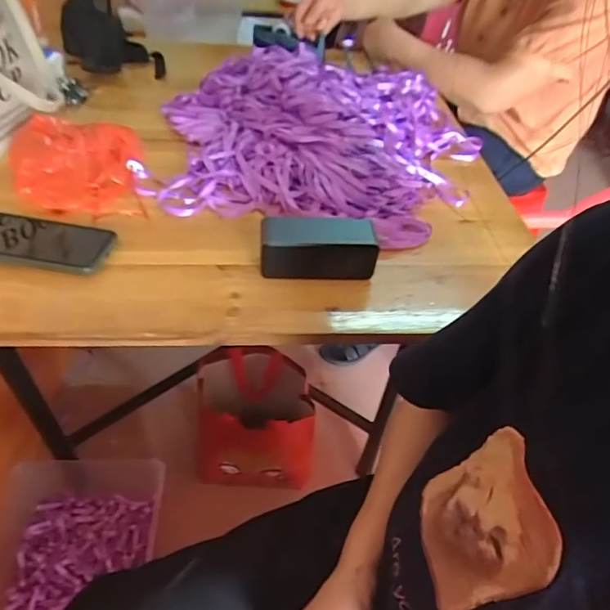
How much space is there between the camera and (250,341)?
49.1cm

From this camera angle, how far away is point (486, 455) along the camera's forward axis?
291 mm

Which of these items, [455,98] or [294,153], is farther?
[455,98]

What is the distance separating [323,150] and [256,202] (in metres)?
0.128

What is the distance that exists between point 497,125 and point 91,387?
4.039ft

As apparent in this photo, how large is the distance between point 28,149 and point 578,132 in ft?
3.822

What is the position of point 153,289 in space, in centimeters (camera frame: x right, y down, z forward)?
(-16.5, -1.7, 51.6)

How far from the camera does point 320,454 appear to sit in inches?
46.60

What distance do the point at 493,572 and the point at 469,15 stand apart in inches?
48.06

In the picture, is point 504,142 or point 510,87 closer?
point 510,87

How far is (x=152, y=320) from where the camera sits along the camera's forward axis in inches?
19.01

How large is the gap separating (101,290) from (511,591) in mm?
445

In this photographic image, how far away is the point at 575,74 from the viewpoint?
0.943 metres

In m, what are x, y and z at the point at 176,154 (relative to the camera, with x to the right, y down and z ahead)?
(-0.203, -0.238, 0.750)

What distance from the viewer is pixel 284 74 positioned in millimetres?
762

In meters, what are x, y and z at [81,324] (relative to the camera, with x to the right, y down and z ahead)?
(-0.220, 0.019, 0.468)

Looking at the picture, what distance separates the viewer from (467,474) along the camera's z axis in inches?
11.77

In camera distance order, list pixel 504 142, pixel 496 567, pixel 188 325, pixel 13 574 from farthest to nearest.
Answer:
pixel 504 142 > pixel 13 574 > pixel 188 325 > pixel 496 567

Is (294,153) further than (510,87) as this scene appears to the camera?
No

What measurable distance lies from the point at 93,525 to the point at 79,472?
0.114 meters

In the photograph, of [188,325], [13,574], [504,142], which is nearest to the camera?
[188,325]

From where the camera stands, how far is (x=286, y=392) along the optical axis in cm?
107.1

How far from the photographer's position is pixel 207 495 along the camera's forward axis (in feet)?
3.466
